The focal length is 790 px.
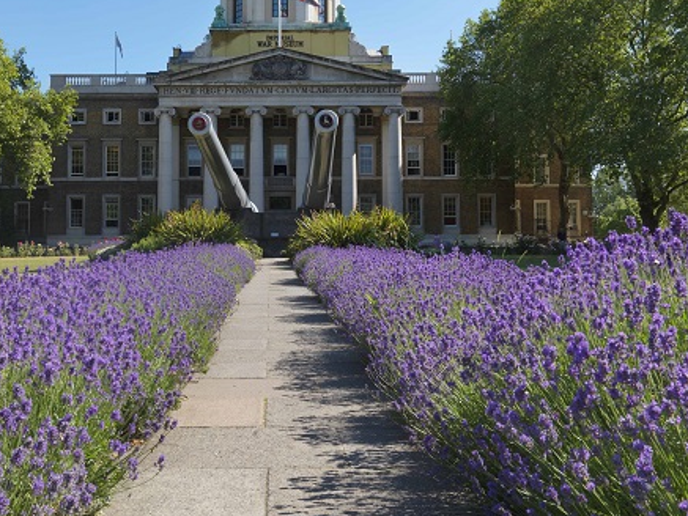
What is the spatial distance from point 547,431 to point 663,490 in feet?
2.32

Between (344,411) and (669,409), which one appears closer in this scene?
(669,409)

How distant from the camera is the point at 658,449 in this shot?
2.73m

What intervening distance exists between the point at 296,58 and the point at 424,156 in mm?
13131

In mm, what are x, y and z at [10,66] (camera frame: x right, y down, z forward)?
(-19048, -10930, 43394)

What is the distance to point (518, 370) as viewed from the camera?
405 cm

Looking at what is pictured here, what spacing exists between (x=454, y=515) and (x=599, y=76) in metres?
37.1

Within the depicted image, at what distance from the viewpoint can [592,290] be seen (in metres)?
5.19

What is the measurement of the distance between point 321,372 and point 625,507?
18.1 ft

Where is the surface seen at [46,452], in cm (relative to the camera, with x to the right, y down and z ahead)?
(-120, 78, 315)

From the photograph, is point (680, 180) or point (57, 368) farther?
point (680, 180)

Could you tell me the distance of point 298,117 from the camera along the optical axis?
51507 millimetres

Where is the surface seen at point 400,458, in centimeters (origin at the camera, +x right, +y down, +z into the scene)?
(35, 129, 526)

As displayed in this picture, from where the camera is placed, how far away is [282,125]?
56.1 metres

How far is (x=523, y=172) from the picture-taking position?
4698 centimetres

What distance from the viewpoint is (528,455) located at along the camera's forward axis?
3707mm

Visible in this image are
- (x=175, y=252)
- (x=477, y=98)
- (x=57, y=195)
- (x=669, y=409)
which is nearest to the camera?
(x=669, y=409)

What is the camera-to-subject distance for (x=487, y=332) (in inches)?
199

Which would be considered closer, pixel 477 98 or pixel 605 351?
pixel 605 351

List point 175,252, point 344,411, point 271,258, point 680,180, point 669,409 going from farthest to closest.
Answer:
point 680,180 > point 271,258 > point 175,252 > point 344,411 > point 669,409

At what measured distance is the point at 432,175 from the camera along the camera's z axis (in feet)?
192

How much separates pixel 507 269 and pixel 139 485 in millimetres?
5278

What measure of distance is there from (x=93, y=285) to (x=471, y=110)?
149ft
